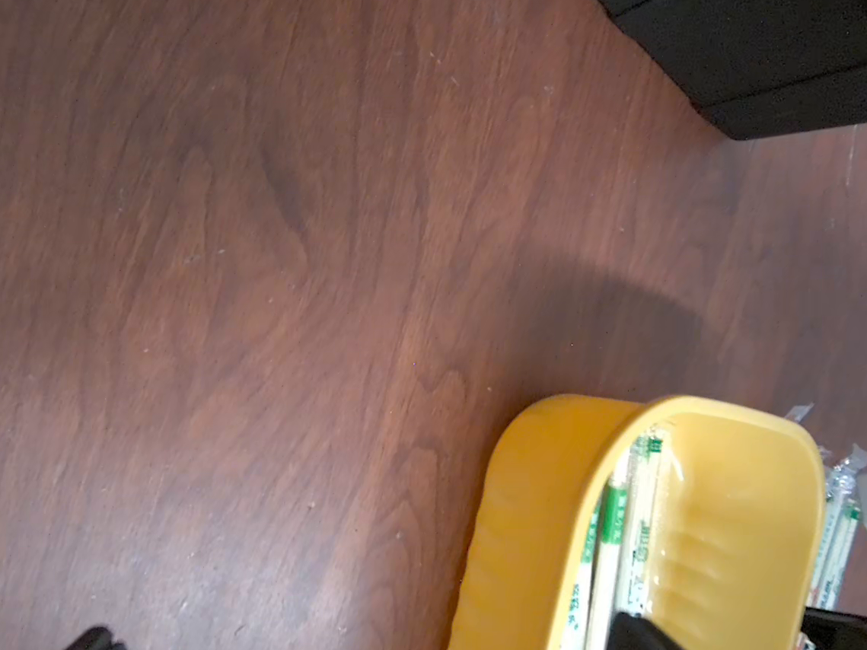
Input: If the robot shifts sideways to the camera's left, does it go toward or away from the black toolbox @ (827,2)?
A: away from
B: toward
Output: A
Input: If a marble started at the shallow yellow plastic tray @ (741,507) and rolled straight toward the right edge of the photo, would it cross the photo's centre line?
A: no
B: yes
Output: A
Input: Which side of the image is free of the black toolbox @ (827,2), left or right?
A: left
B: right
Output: A
